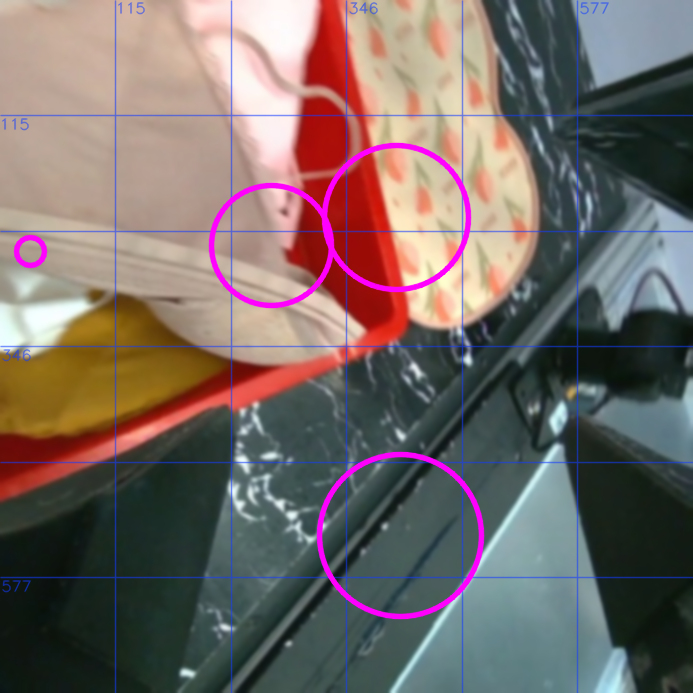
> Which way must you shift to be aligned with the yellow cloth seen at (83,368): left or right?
left
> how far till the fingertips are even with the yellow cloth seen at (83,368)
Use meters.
roughly 0.087 meters
